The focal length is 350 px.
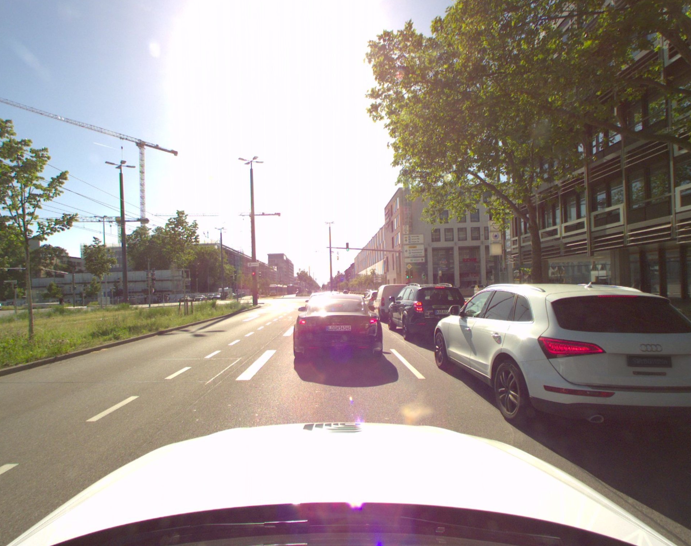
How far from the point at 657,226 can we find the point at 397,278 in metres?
57.2

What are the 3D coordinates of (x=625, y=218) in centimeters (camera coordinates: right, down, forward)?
(1466, -276, 1950)

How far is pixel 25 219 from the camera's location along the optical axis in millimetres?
8919

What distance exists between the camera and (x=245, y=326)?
14.7 metres

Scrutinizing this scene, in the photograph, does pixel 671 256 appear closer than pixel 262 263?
Yes

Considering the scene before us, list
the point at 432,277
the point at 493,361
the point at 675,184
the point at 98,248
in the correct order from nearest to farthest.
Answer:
the point at 493,361 < the point at 675,184 < the point at 98,248 < the point at 432,277

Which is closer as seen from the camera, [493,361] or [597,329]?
[597,329]

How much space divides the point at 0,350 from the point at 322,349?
7.10m

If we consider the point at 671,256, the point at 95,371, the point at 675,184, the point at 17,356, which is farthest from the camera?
the point at 671,256

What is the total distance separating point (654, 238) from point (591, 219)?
4039mm

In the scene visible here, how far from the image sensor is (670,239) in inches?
714

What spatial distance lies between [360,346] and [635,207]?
2104cm

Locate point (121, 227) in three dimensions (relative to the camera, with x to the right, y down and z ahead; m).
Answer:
(-22.19, -4.43, 33.68)

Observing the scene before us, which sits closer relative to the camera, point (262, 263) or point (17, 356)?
point (17, 356)

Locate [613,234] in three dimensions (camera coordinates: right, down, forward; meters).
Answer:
(14.88, -2.06, 20.55)

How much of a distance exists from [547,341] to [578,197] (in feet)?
83.5

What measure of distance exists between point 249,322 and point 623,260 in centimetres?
2170

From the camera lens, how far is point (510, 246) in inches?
1222

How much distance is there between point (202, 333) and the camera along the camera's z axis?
488 inches

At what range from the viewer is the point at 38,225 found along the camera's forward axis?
9.38 m

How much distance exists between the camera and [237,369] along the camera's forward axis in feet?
21.9

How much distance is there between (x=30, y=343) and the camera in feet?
23.8

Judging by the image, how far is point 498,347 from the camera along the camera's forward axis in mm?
4378
